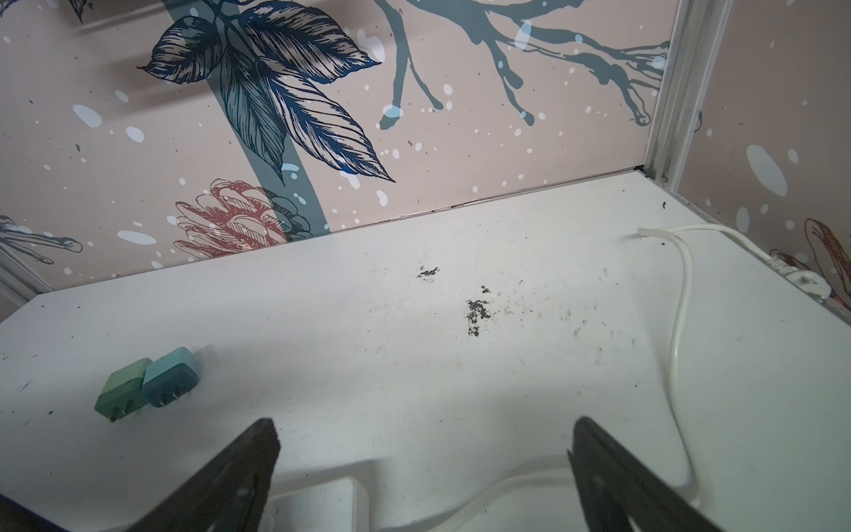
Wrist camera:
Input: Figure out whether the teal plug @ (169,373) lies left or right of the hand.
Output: From what I can see, left.
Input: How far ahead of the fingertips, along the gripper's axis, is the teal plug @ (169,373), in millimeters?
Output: 170 mm in the pointing direction.
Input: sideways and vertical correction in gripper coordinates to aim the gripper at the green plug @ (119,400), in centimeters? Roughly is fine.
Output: It's 31 cm to the left and 17 cm down.
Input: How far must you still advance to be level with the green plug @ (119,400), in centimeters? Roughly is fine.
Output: The green plug @ (119,400) is 16 cm ahead.
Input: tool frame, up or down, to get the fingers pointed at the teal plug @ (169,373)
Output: To aim directly at the teal plug @ (169,373), the end effector must shift, in its own frame, down.
